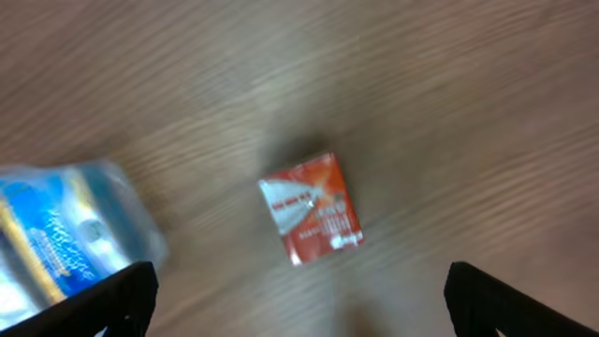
Give me the width of the red packet, please. Answer in inches.
2.7

How far is the red packet from me, looking through this camera? Answer in inches.
10.5

